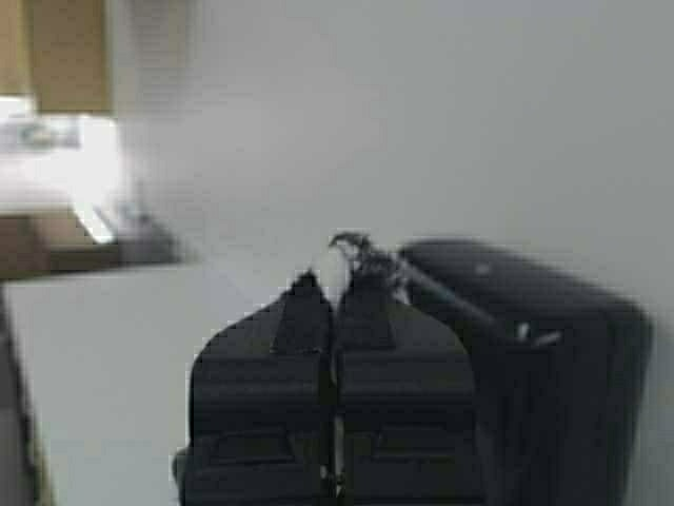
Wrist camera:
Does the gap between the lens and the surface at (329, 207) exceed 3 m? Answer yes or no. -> no
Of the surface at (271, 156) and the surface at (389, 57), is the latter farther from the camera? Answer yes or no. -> no
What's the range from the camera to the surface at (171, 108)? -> approx. 2.11 m
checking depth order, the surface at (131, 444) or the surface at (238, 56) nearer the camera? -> the surface at (131, 444)
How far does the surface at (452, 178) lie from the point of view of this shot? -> approx. 0.91 m
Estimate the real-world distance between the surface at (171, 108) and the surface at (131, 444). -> approx. 1.22 m
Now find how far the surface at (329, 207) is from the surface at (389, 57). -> approx. 0.34 m
